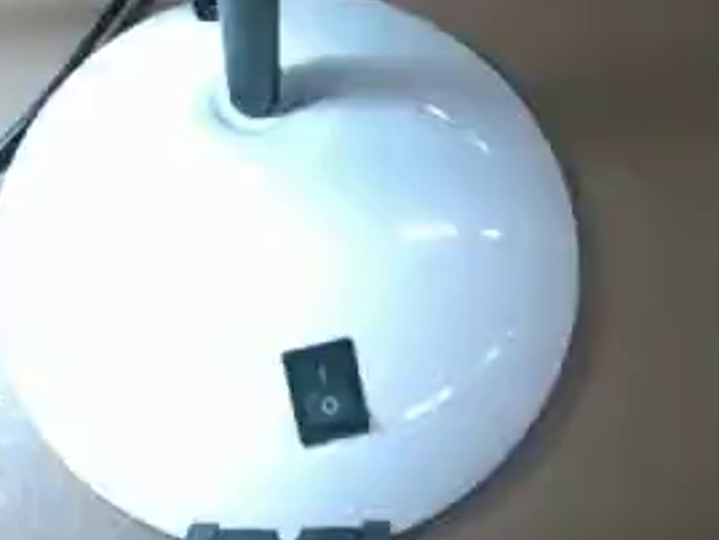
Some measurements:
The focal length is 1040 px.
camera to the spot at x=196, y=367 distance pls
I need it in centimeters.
23.6 cm.
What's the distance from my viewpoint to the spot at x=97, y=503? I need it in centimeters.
23.9 cm.
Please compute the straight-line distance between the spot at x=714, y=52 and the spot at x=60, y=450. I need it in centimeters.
19.5 cm.
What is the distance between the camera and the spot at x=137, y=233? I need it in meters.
0.242 m.
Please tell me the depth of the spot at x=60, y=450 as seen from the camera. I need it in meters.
0.234 m.
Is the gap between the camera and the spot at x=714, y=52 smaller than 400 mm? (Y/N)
Y.
